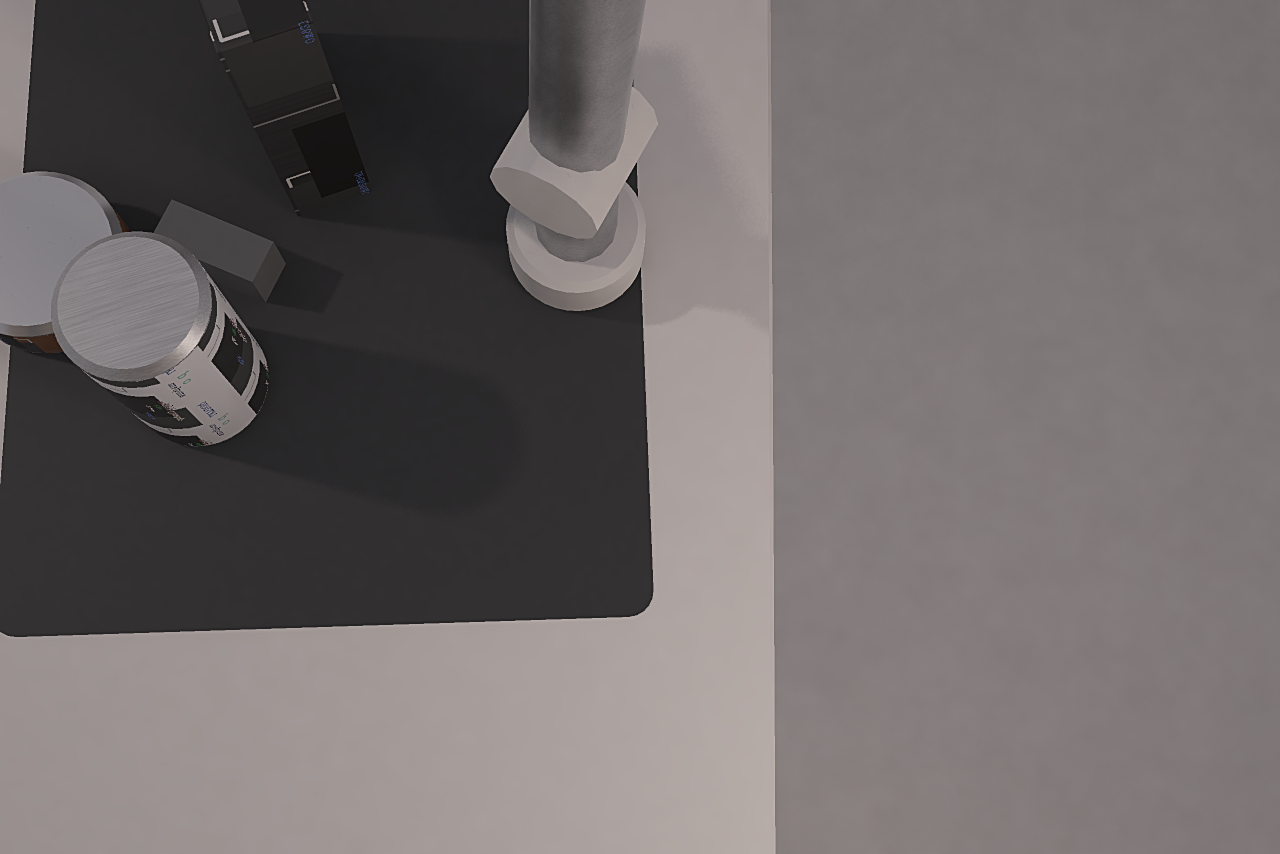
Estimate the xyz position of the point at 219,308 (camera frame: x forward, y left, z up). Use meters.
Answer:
(0.625, 0.180, 0.051)

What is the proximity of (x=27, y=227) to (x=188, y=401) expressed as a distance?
0.463ft

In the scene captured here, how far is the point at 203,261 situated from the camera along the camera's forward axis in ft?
2.321

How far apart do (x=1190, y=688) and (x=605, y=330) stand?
0.897 meters

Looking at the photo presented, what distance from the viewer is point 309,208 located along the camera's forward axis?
742mm

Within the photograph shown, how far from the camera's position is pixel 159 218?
29.29 inches

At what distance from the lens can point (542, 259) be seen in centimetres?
70.8

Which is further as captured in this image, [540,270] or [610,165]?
[540,270]

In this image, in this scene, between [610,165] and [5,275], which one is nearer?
[610,165]

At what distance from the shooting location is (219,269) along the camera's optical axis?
0.709 metres

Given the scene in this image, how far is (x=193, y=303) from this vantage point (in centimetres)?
60.6

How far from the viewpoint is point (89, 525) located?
0.704m

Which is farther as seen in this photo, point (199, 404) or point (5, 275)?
point (5, 275)

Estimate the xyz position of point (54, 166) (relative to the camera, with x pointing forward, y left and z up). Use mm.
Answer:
(749, 300, 134)

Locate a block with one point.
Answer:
[224,250]

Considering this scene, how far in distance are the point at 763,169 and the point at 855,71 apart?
827mm

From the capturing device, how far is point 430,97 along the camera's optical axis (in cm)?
76.6

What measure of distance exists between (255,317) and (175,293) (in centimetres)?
12.6
